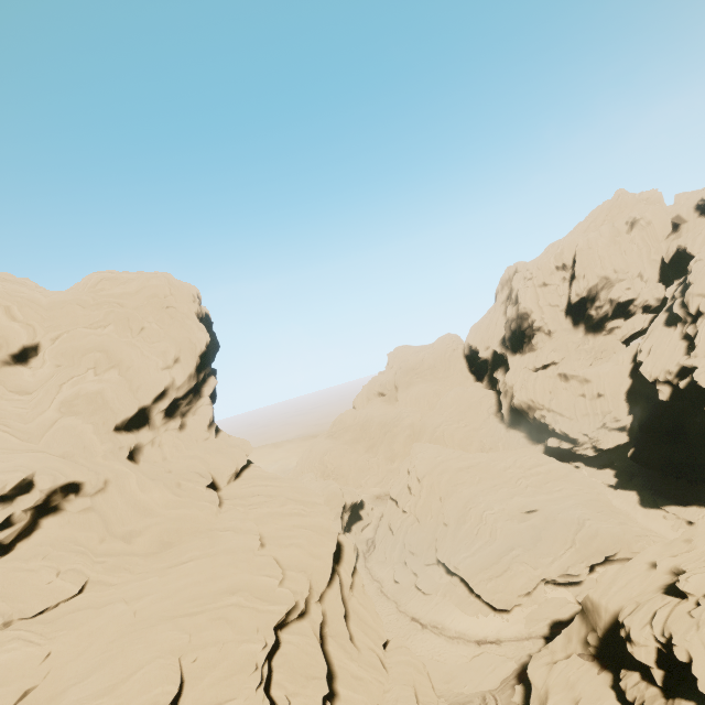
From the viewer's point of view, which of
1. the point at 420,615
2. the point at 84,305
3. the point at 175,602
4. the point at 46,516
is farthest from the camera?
the point at 420,615

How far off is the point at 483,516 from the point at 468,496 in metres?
3.68

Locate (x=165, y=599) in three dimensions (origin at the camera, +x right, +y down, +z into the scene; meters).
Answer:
(-10.64, 14.10, 20.09)

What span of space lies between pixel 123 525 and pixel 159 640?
27.4ft

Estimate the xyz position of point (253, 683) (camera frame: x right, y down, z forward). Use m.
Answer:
(-4.91, 16.48, 17.55)

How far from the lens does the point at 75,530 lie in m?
22.2

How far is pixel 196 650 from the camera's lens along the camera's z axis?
1800 cm

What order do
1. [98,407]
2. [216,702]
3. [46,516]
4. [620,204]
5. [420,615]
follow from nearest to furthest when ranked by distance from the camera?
1. [216,702]
2. [46,516]
3. [98,407]
4. [420,615]
5. [620,204]

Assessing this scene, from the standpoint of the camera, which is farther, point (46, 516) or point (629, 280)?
point (629, 280)

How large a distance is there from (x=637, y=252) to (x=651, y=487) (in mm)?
39939

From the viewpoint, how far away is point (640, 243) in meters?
65.5

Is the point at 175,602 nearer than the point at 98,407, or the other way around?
the point at 175,602

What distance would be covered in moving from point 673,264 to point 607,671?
67.8 m

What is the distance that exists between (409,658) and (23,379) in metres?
36.2

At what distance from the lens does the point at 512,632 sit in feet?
111

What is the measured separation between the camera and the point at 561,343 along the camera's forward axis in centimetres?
6600

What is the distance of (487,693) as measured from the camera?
2870cm

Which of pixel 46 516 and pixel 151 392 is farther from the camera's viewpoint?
pixel 151 392

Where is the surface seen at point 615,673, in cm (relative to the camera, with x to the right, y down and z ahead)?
(1562, 1909, 2095)

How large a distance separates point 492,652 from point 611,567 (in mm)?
15493

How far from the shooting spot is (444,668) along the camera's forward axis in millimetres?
31688

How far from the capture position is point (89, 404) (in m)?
24.8

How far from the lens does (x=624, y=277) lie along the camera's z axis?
62.0m
